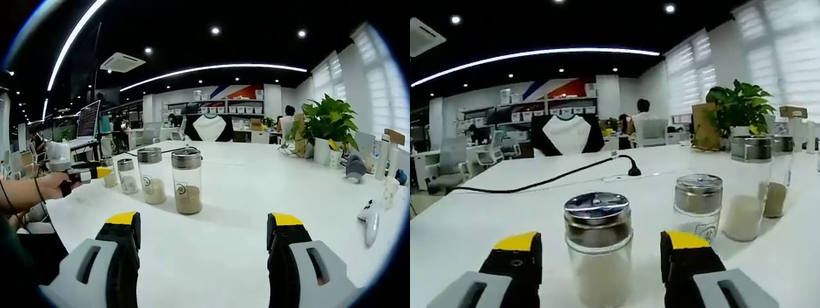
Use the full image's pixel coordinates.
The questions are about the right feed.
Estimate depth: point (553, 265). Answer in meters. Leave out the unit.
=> 0.159
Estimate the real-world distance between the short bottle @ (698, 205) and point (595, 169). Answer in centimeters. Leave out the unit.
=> 50.4
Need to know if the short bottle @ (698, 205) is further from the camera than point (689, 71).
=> no
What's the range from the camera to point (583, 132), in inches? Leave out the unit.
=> 46.0
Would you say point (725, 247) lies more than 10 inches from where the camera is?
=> no
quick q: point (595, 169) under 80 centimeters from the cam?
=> yes
